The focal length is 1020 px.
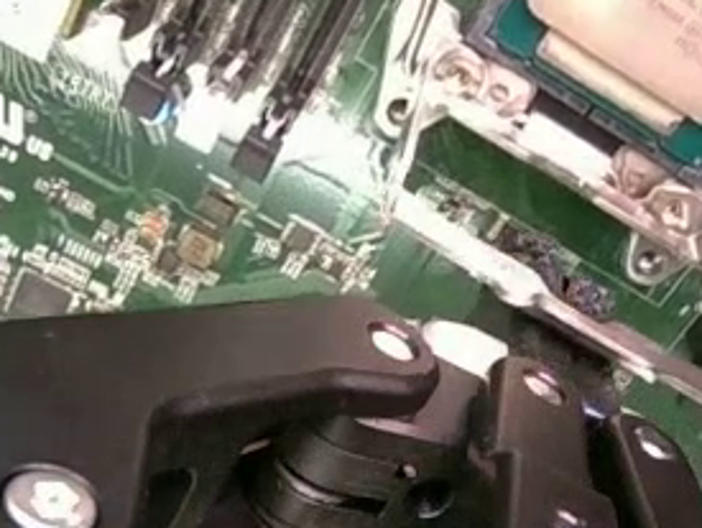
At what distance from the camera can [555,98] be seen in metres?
0.181

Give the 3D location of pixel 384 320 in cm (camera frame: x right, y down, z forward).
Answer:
(0.4, 0.7, 12.1)

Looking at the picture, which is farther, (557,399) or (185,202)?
(185,202)

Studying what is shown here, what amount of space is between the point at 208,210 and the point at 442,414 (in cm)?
9.7

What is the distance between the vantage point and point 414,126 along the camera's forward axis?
0.189m

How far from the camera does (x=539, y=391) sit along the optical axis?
0.121 meters

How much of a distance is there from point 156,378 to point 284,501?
0.080ft

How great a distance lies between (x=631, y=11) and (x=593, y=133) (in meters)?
0.023

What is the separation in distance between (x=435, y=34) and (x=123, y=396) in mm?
112

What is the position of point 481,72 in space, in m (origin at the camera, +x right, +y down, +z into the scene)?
(0.023, -0.033, 0.179)

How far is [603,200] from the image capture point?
18.7 centimetres

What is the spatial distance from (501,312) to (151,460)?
0.077m

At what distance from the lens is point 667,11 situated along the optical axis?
16.9 cm

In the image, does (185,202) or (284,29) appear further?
(185,202)

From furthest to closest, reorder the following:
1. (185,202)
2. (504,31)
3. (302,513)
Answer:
(185,202), (504,31), (302,513)

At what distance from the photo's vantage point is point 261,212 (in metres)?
0.203

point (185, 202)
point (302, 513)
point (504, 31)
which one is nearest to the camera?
point (302, 513)

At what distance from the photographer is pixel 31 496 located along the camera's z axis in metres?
0.071

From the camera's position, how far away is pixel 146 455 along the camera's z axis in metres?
0.081

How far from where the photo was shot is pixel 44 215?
0.684 ft

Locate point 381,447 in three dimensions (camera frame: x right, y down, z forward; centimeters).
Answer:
(0.3, 2.0, 11.1)

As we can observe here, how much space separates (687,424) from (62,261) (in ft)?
0.441

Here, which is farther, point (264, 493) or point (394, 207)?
point (394, 207)
